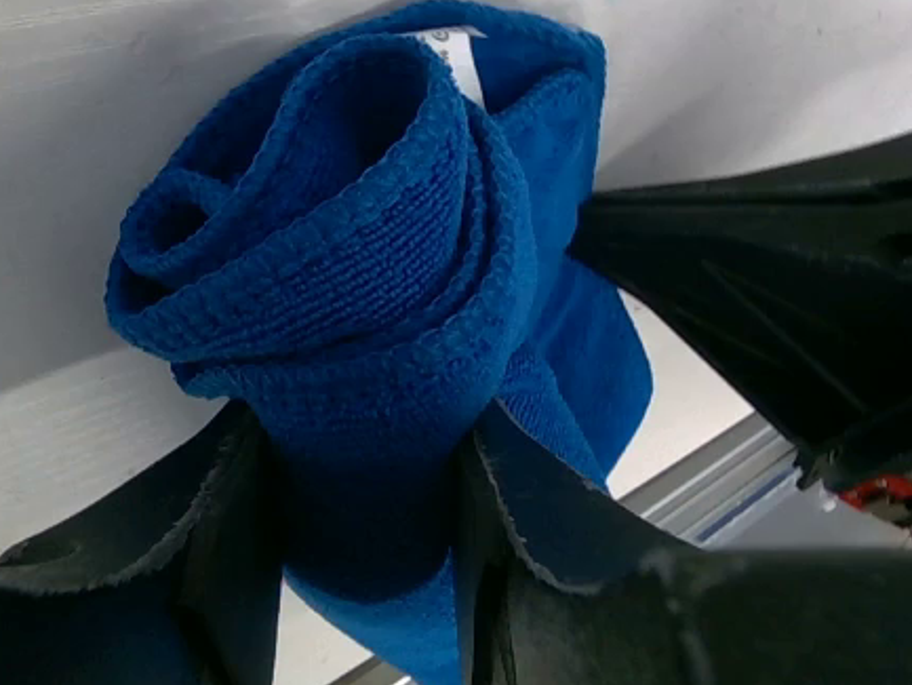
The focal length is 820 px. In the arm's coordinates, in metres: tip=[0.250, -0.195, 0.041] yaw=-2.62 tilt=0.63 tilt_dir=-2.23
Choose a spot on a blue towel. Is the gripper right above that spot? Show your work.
Blue towel: pixel (344, 262)
Where the gripper would land: (291, 275)
Gap right in the image: about -0.017 m, after correcting for the viewing angle (in raw pixels, the point is right of the landing spot)
Gap up in the image: about 0.044 m
Image right, in the arm's axes = (cos(yaw), sin(yaw)) = (cos(-2.62), sin(-2.62)) = (-0.867, -0.498)
Image up, in the arm's axes = (-sin(yaw), cos(yaw)) = (0.498, -0.867)
Move = gap right * image right + gap up * image up = -0.017 * (-0.867, -0.498) + 0.044 * (0.498, -0.867) = (0.037, -0.030) m
New position = tip + move = (0.250, -0.195) + (0.037, -0.030) = (0.287, -0.225) m
Length of the move = sqrt(0.037^2 + (-0.030)^2) = 0.048 m
Lined up (within 0.02 m)? 0.048 >= 0.02, so no
